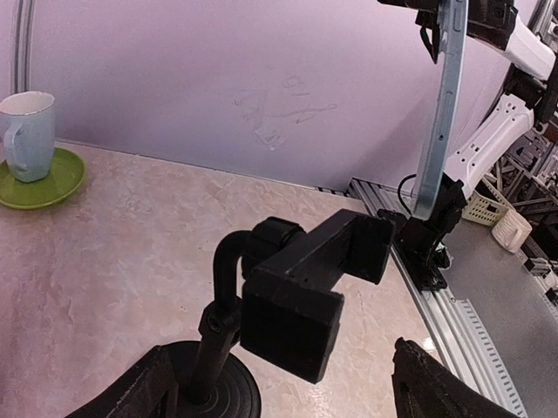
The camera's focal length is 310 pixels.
Operator: What depth would a depth sensor at the camera report for the spot at pixel (540, 124)?
Options: 225 mm | 360 mm
Robot: 360 mm
Operator: How much distance lies between the spot at pixel (100, 175) and the spot at pixel (314, 250), point to point?
Options: 623 mm | 431 mm
Robot: 431 mm
Operator: Estimate the distance between the camera and the spot at pixel (227, 37).
Options: 463 mm | 213 mm
Robot: 463 mm
Operator: What depth would a depth sensor at the camera report for the spot at pixel (202, 131)?
Options: 562 mm | 1199 mm
Robot: 562 mm
Operator: Please tell me the depth of the spot at pixel (100, 175) as seen from the camera.
Options: 410 mm | 199 mm | 845 mm | 1744 mm
Robot: 410 mm
Operator: I want to know how far the spot at pixel (456, 68) is from the camera.
Options: 194 mm | 96 mm
Robot: 96 mm
